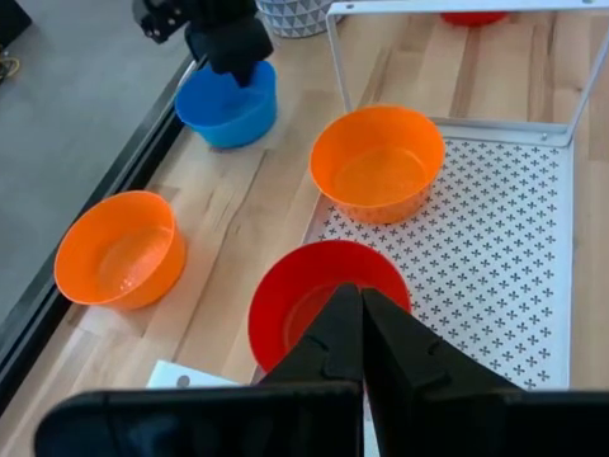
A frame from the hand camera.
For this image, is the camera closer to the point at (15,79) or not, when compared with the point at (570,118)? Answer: no
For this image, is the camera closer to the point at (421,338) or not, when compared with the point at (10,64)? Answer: yes
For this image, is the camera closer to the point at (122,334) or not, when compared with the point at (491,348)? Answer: no
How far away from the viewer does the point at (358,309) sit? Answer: About 8.9 cm.
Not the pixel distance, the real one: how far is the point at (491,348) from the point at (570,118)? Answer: That's roughly 24.6 cm.
